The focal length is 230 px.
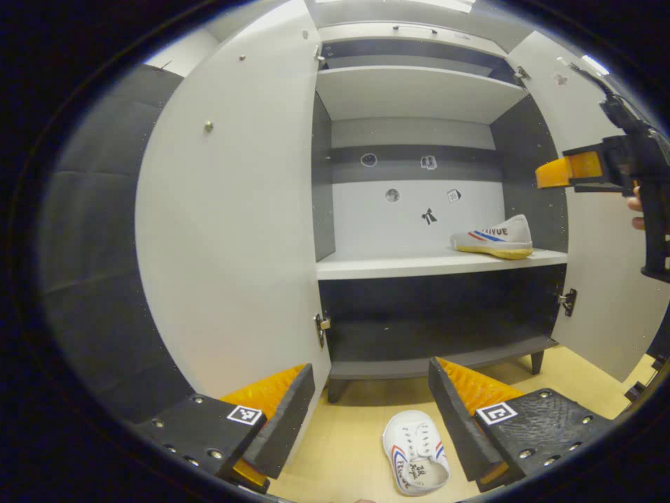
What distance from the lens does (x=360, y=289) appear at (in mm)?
560

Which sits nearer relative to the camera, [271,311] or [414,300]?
[271,311]

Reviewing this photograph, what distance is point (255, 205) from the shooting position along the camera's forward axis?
20.2 cm

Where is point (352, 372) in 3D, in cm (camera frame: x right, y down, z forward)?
(2.3, 22.8, 32.0)

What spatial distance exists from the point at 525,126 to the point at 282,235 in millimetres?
614

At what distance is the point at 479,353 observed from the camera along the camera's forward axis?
30.0 cm

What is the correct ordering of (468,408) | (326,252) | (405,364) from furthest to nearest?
(326,252), (405,364), (468,408)

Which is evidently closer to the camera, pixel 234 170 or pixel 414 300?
pixel 234 170

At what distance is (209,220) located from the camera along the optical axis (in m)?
0.142

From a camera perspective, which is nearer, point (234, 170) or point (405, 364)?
point (234, 170)

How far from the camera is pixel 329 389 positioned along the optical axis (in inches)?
14.53

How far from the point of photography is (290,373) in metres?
0.123

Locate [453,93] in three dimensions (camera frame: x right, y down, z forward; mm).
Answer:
(274, -453, 362)

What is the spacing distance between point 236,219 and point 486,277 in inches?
23.72

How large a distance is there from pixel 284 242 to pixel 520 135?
0.617m

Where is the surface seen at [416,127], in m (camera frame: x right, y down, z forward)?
(0.218, -0.405, 0.514)

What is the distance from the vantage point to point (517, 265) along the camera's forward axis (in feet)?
0.903

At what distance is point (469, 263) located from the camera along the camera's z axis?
0.992 ft

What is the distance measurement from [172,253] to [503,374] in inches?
23.66

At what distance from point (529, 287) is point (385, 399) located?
45.0cm

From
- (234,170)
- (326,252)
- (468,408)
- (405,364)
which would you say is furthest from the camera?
(326,252)

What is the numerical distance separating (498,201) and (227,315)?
697 mm

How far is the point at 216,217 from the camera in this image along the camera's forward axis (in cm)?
15.0
